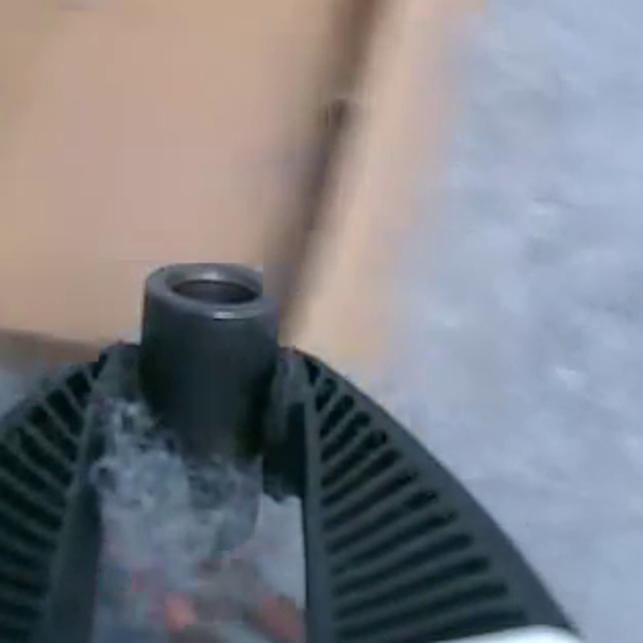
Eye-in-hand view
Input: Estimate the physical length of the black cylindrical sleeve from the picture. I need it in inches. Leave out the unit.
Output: 1
